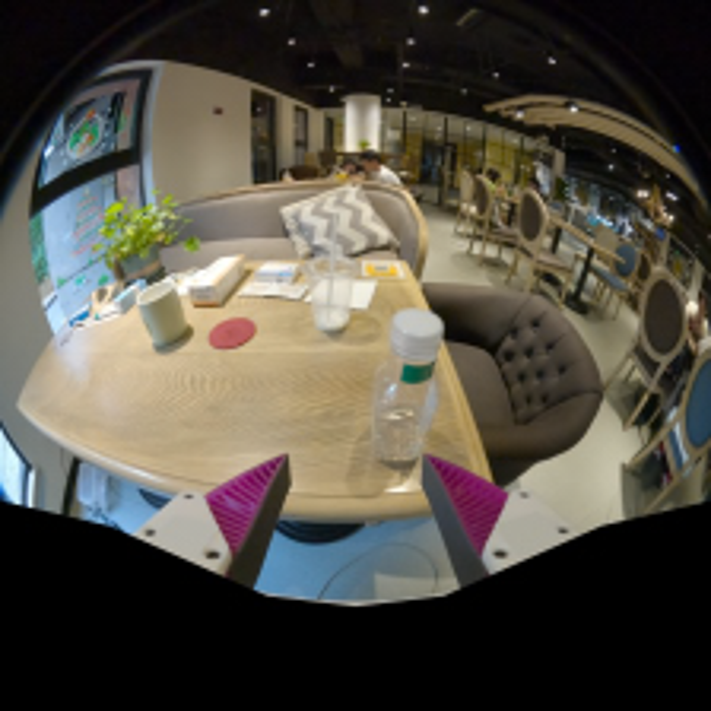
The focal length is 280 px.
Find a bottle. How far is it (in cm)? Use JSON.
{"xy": [404, 395], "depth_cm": 22.7}
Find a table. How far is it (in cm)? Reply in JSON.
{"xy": [192, 398], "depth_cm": 34.0}
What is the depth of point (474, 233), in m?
2.967
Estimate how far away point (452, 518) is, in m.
0.093
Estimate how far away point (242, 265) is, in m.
0.622
